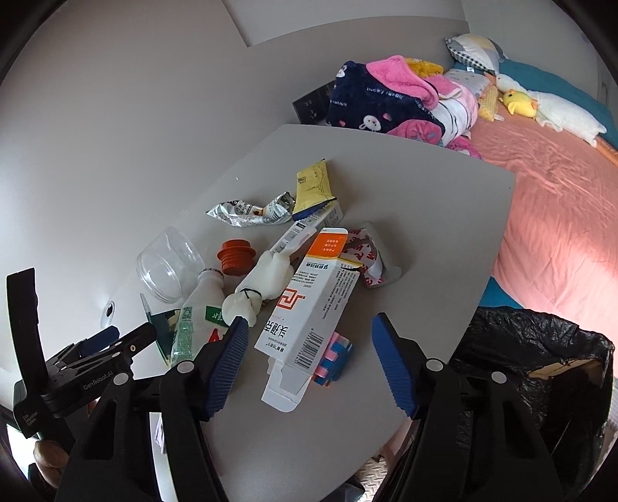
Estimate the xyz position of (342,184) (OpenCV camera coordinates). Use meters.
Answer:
(0.044, -0.100, 0.304)

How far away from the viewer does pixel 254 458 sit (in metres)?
0.15

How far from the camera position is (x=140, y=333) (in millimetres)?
155

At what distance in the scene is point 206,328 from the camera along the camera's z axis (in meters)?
0.21

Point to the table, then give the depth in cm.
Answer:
[444,216], 22.5 cm

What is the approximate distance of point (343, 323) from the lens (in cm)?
20.4

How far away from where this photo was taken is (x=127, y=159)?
0.990ft

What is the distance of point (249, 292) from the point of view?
194mm

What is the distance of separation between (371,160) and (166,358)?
35.7cm

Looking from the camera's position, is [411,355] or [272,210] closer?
[411,355]

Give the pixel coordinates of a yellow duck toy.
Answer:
(520, 102)

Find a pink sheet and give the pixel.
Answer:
(560, 193)

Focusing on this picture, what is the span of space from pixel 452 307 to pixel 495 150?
0.81 metres

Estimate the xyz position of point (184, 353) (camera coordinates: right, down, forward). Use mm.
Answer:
(-118, 89, 190)

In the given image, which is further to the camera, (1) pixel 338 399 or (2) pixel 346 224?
(2) pixel 346 224

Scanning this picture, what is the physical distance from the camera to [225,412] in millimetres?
186

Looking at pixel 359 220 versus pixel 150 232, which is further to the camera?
pixel 150 232

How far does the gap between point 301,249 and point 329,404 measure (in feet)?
0.46

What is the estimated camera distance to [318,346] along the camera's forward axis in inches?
6.07

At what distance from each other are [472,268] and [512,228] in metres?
0.57
